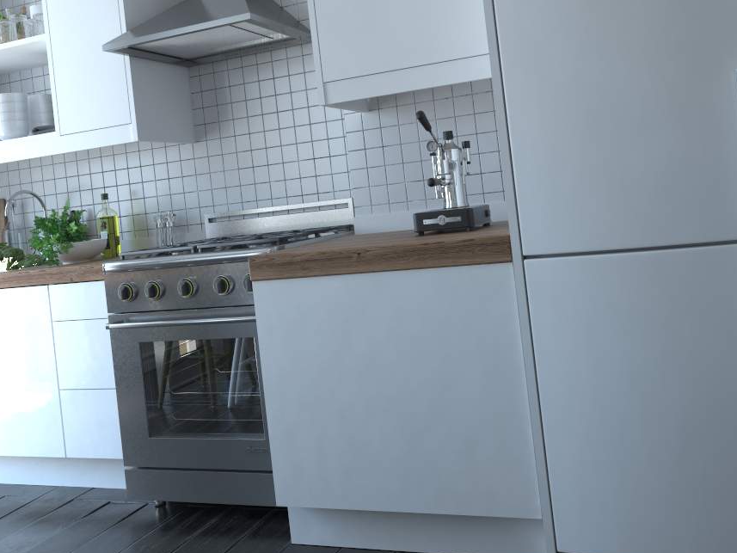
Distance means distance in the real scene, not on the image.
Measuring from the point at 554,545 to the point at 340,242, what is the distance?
108 cm

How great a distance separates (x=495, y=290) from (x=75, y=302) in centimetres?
175

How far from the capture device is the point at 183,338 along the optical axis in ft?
8.53

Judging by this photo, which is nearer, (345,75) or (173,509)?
(345,75)

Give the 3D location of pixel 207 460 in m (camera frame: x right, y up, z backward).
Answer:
(-0.53, -0.61, -2.62)

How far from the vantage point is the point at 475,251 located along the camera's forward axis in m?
1.99

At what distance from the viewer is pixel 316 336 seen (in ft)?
7.22

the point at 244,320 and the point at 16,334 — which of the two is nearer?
the point at 244,320

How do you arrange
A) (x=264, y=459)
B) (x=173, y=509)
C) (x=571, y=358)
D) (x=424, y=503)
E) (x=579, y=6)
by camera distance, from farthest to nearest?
(x=173, y=509)
(x=264, y=459)
(x=424, y=503)
(x=571, y=358)
(x=579, y=6)

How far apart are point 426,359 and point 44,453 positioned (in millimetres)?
1819

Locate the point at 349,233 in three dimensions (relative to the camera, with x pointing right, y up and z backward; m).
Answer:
(-0.07, 0.17, -2.95)

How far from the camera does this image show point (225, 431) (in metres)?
2.59

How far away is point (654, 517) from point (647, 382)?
32cm

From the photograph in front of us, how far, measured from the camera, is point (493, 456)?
205cm

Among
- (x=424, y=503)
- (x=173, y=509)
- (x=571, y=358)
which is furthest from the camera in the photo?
(x=173, y=509)

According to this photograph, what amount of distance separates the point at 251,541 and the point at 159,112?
1.65 m

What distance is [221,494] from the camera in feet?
8.60

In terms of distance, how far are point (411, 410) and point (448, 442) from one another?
0.13 m

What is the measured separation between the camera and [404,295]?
2.08 m

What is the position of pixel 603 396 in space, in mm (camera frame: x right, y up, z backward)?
(576, -292, -1895)

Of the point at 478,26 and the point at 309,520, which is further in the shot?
the point at 309,520

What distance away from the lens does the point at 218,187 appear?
324 cm

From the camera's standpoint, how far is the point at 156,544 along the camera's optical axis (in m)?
2.52
